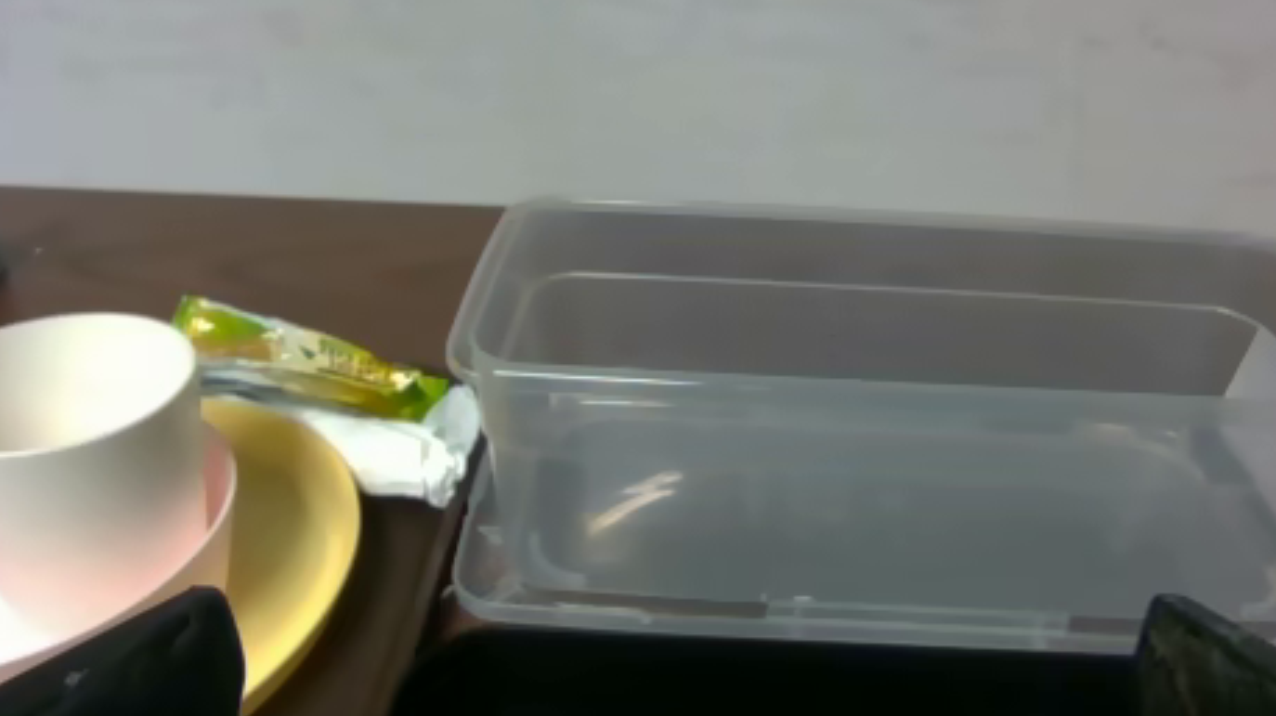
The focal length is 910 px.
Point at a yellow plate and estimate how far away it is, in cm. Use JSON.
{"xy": [296, 541], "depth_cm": 31.2}
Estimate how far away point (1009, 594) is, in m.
0.308
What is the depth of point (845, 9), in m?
0.548
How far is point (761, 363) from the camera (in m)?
0.388
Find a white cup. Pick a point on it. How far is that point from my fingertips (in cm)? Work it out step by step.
Where the fingertips would meet: pixel (672, 673), depth ~ 9.5 cm
White cup: pixel (98, 516), depth ~ 24.6 cm
Forward = object depth - fingertip depth = 24.6 - 9.5 = 15.1 cm
Right of the fingertips ~ -15.8 cm
Down from the fingertips ~ 1.3 cm
Total distance = sqrt(forward**2 + right**2 + down**2) = sqrt(15.1**2 + (-15.8)**2 + 1.3**2) = 21.9 cm
